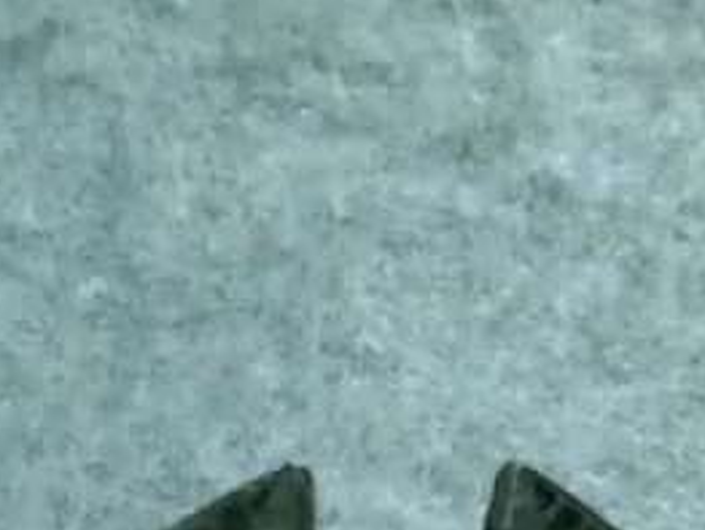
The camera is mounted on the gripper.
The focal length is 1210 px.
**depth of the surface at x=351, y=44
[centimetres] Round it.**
approximately 16 cm

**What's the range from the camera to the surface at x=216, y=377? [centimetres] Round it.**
approximately 15 cm

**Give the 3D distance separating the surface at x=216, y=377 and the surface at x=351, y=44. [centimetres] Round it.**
approximately 5 cm

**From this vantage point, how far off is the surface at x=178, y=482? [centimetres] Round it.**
approximately 15 cm

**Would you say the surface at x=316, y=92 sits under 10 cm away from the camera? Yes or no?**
no

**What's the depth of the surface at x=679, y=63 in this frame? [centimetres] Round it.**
approximately 16 cm

